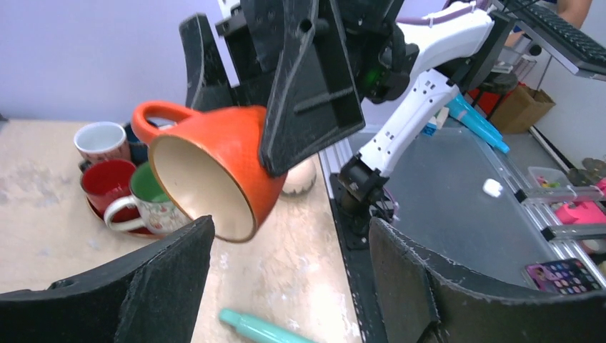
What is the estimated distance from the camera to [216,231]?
156 mm

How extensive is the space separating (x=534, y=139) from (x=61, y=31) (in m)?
3.178

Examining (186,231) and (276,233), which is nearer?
(186,231)

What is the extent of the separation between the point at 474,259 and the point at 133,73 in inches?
33.38

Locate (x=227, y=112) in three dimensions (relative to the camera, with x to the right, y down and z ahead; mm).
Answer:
(-39, -30, 149)

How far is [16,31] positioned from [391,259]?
811 mm

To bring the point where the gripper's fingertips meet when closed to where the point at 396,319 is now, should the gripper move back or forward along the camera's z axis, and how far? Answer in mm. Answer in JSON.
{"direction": "back", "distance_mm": 44}

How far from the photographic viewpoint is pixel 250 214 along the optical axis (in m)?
0.139

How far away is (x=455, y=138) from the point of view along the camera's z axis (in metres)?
0.928

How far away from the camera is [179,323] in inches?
4.21

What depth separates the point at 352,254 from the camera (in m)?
0.612

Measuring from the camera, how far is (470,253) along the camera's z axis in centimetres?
65.9

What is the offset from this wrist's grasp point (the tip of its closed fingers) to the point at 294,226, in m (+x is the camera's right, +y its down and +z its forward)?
(-0.020, 0.083, 0.486)

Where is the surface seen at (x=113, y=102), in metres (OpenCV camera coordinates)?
(-0.461, -0.170, 0.724)

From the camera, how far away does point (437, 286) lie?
7.4 centimetres

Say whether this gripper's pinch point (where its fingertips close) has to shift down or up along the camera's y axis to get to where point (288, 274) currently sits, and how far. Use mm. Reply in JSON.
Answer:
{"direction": "down", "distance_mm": 160}

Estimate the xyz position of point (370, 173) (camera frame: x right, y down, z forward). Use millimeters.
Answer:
(116, -2, 567)

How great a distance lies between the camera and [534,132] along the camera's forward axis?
2613 mm

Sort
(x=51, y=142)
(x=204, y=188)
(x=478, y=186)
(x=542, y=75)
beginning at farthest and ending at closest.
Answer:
(x=542, y=75), (x=478, y=186), (x=51, y=142), (x=204, y=188)

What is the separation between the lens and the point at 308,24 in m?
0.159

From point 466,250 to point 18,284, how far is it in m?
0.815

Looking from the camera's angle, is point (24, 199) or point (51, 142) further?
point (51, 142)

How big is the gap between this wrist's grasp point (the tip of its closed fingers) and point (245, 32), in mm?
145

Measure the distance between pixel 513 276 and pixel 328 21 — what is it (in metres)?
0.698

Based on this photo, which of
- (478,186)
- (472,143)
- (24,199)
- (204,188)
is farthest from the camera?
(472,143)

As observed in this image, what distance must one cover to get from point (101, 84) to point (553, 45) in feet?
3.123
